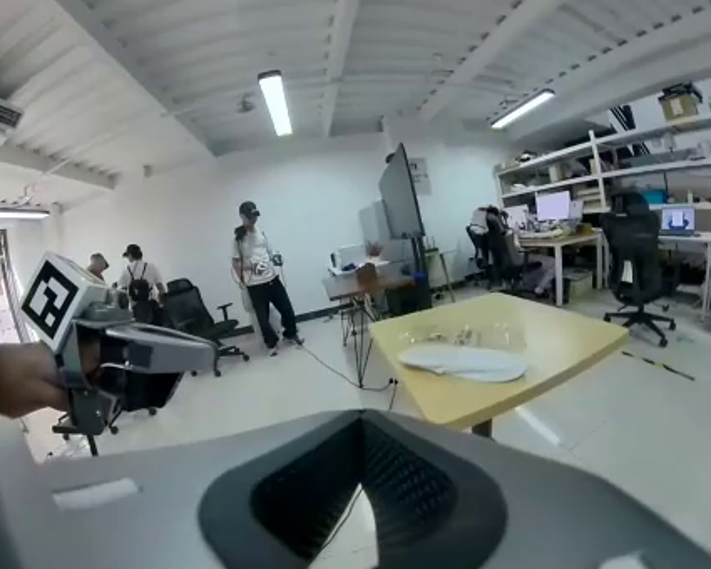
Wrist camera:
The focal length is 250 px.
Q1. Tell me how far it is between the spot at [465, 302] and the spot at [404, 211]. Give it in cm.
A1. 128.1 cm or so.

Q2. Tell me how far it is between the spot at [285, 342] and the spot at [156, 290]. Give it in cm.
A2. 185.1 cm or so.

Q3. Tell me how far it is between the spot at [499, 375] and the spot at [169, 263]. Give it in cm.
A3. 414.2 cm or so.

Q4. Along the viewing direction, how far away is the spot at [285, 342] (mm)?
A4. The depth is 3057 mm.

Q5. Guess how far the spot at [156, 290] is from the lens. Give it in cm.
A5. 283.1 cm.

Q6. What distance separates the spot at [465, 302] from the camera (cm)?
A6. About 99.4 cm from the camera.

